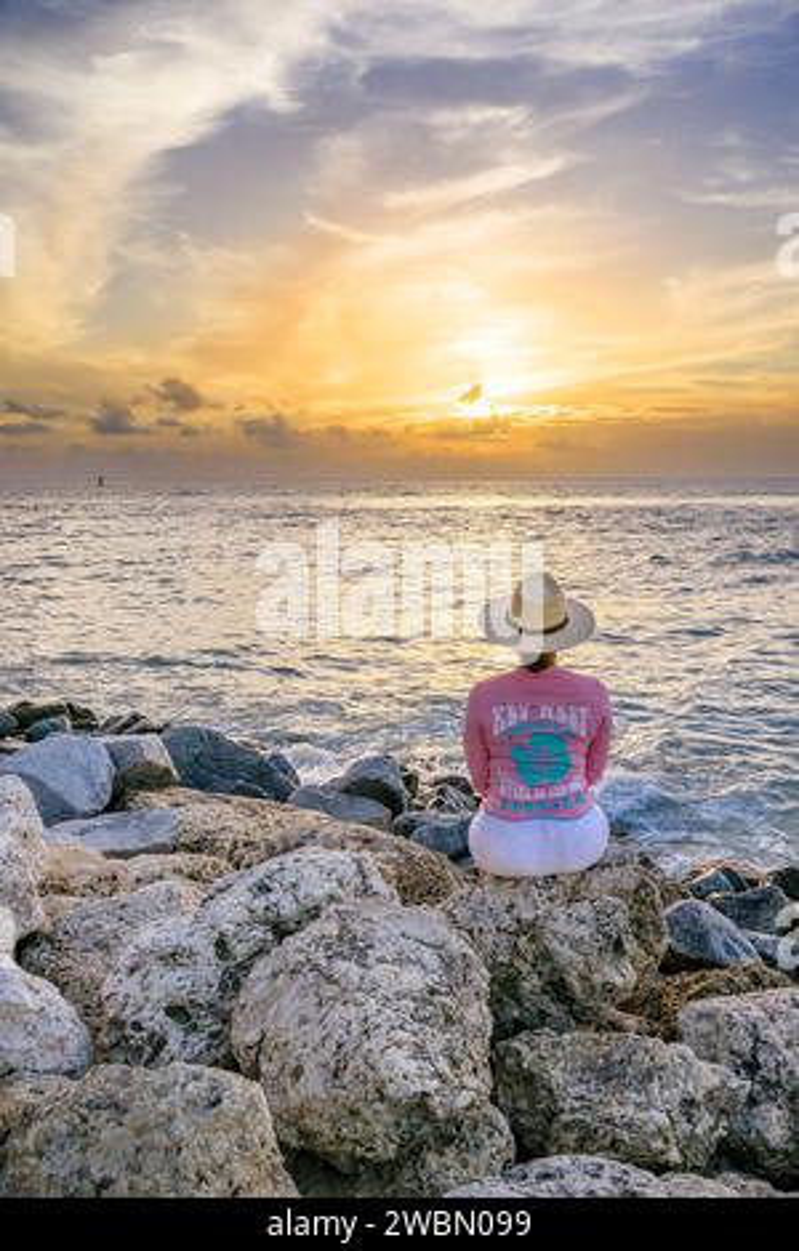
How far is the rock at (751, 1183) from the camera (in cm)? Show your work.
Endpoints: (717, 1180), (795, 1194)
Real span: about 25.5 cm
Span in the image = sqrt((795 - 717)^2 + (1194 - 1180)^2) = 79 px
Focal length: about 1190 px
Depth = focal length * real span / span in the image = 1190 * 25.5 / 79 = 384.1 cm
